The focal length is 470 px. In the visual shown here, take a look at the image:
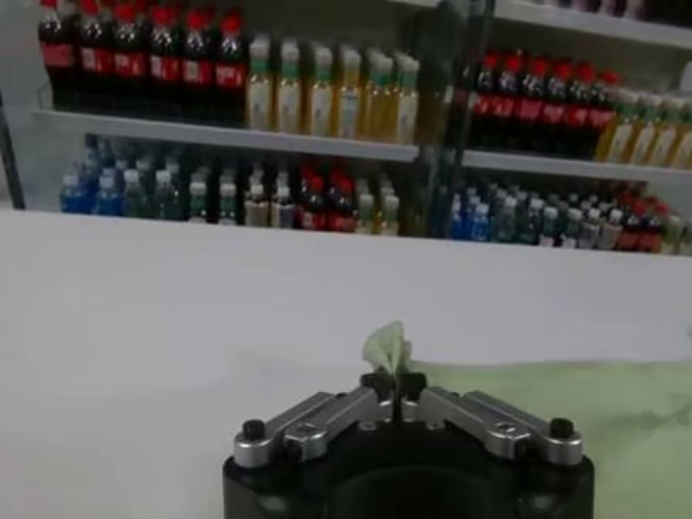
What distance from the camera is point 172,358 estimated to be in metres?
0.314

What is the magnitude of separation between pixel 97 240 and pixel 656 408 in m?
0.477

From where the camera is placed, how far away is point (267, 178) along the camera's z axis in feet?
4.260

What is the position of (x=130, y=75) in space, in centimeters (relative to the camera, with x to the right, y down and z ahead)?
(-47.4, -40.4, 104.4)

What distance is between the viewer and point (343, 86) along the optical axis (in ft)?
3.667

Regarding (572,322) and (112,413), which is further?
(572,322)

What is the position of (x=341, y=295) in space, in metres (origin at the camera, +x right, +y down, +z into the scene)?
(-0.003, 0.031, 0.403)

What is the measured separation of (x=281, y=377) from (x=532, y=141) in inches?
45.38

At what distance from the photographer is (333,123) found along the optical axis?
115.3cm

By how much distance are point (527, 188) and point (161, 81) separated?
110.3 cm

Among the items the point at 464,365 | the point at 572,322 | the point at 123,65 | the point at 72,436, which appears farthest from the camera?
the point at 123,65

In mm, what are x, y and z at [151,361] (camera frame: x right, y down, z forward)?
(-127, 67, 309)

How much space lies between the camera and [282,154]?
53.94 inches

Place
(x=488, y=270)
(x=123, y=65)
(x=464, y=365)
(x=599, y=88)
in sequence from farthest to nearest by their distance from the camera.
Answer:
1. (x=599, y=88)
2. (x=123, y=65)
3. (x=488, y=270)
4. (x=464, y=365)

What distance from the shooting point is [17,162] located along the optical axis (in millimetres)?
1027

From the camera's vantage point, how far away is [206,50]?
1.051 meters

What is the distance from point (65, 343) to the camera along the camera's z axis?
314 mm

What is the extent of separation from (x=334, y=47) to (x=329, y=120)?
19.9 centimetres

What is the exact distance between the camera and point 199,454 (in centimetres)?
25.2

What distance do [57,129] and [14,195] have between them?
0.173m

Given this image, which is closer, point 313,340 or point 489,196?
point 313,340

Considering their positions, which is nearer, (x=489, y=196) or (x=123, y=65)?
(x=123, y=65)

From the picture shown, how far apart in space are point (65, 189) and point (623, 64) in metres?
1.690
